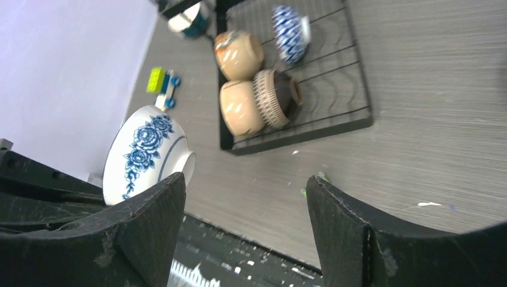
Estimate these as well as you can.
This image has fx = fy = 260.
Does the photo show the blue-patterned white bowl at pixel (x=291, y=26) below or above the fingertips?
above
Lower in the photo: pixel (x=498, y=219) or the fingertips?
pixel (x=498, y=219)
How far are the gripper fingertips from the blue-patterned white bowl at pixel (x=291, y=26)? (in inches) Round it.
15
